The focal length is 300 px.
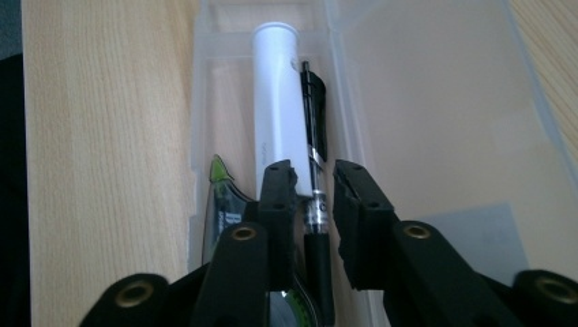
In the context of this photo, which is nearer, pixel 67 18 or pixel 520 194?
pixel 520 194

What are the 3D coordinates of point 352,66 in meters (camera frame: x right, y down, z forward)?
(0.038, -0.058, 0.177)

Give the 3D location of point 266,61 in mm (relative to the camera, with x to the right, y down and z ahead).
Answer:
(-10, -47, 136)

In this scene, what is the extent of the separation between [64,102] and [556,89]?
285mm

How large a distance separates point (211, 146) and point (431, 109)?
125 millimetres

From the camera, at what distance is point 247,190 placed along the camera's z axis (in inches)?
5.90

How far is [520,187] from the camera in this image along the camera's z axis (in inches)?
6.18

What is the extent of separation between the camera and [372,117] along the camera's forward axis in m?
0.166

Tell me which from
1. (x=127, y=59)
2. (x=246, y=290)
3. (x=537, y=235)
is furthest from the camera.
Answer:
(x=127, y=59)

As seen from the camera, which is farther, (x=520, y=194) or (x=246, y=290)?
(x=520, y=194)

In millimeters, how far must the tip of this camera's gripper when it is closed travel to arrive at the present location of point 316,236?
22

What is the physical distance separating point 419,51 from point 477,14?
0.054 m

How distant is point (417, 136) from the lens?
0.537 ft

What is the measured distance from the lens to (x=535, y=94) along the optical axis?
0.578 feet

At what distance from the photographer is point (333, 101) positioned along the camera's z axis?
16.8 centimetres

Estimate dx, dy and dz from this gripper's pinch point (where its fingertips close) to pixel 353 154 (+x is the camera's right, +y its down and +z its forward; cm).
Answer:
(2.6, -1.1, 4.6)

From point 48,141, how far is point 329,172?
146 millimetres

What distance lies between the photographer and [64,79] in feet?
0.541

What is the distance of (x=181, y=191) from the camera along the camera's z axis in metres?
0.148

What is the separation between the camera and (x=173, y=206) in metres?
0.146

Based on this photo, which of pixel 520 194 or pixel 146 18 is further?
pixel 146 18

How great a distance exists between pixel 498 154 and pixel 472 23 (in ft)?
0.298

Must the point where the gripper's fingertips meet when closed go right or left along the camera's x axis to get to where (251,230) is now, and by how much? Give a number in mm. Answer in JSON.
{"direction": "left", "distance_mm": 18}

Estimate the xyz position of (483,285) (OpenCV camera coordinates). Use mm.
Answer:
(36, 22, 54)

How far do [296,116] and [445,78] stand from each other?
108mm

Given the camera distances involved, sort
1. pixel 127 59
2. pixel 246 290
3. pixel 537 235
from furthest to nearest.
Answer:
pixel 127 59, pixel 537 235, pixel 246 290

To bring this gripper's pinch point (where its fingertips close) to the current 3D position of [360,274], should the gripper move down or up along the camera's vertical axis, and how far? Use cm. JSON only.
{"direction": "down", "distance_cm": 2.3}
